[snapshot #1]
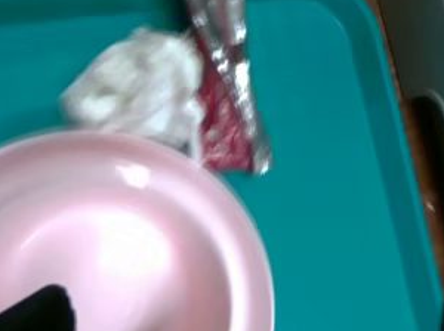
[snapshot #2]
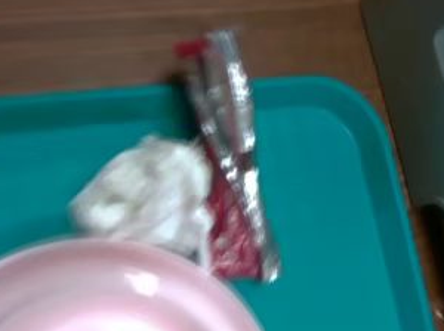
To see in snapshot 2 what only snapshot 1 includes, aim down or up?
down
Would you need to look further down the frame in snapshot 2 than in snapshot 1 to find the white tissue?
yes
